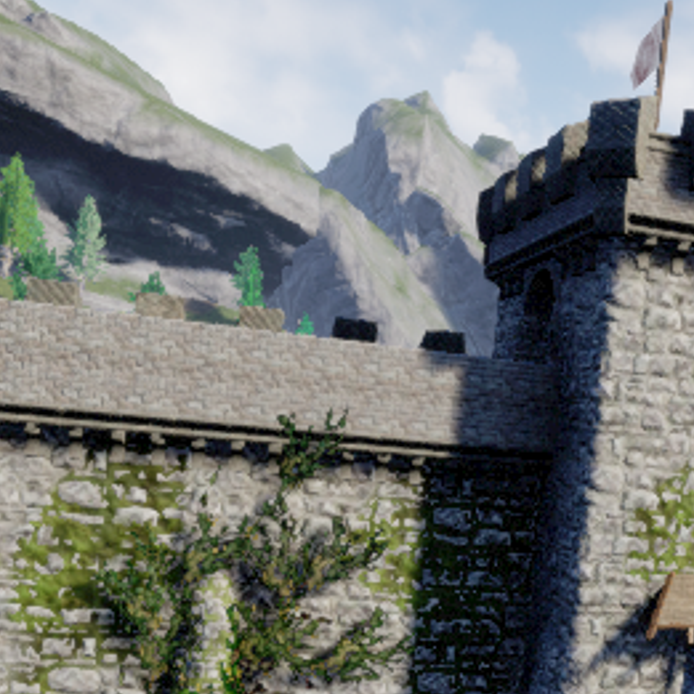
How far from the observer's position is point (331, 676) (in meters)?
23.6

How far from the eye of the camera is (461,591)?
24.3m

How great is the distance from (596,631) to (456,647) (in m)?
4.52

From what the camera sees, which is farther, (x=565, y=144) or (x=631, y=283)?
(x=565, y=144)

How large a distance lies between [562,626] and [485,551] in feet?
11.2

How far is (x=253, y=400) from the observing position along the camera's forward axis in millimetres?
23358

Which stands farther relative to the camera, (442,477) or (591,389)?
(442,477)

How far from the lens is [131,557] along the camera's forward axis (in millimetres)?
23200

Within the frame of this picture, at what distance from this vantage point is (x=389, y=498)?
24.2 meters

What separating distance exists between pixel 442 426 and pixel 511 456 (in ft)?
7.50

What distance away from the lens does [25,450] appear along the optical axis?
22900 mm

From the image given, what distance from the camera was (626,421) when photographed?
72.5ft

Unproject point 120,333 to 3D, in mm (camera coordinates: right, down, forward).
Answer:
(-5563, -132, 23051)

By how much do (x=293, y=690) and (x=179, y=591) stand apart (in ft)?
14.0

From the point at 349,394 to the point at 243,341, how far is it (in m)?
3.12

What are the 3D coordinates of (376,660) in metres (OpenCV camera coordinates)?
(0.88, 9.19, 23.83)

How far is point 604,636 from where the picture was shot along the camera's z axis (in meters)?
21.7

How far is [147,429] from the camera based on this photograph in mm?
23049

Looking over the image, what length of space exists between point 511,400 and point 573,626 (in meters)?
6.66

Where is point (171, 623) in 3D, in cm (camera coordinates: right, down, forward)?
(-465, 757, 2299)

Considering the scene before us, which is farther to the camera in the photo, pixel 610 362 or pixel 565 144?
pixel 565 144
